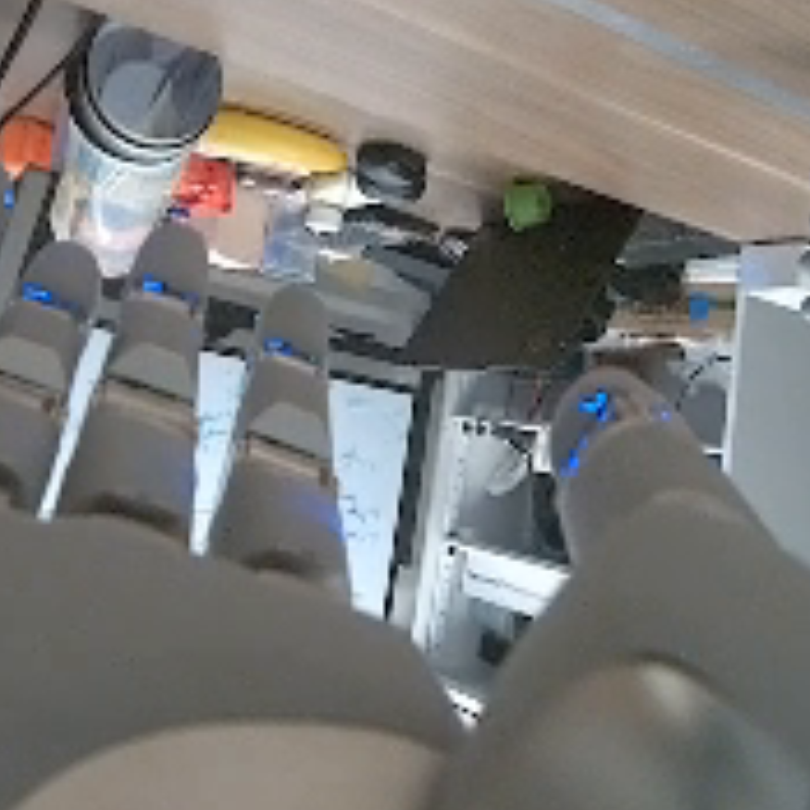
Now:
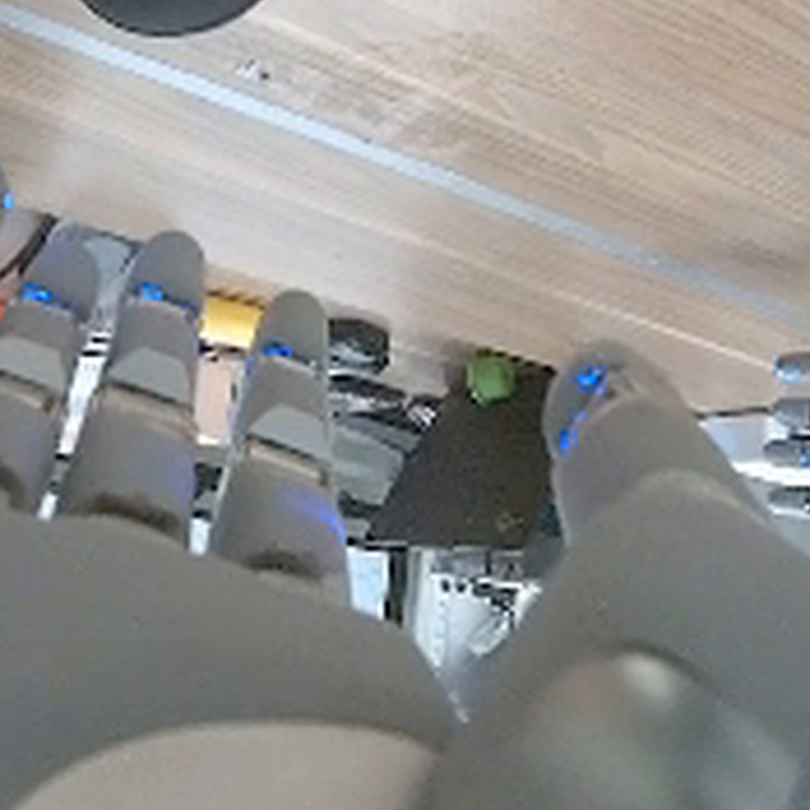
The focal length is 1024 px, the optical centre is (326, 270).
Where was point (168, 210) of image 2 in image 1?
[218, 8]
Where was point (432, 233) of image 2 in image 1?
[483, 33]
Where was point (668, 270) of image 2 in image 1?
[721, 76]
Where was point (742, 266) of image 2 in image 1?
[798, 70]
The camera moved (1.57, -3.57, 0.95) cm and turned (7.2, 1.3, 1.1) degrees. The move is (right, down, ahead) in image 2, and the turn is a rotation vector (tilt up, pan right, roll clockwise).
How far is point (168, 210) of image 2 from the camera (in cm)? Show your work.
Same point in image 1: (218, 8)
Lens distortion: small, but non-square pixels can throw off triangulation
Estimated depth ~ 67.2 cm
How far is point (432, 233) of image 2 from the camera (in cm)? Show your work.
Same point in image 1: (483, 33)
Lens distortion: small, but non-square pixels can throw off triangulation
Estimated depth ~ 64.5 cm
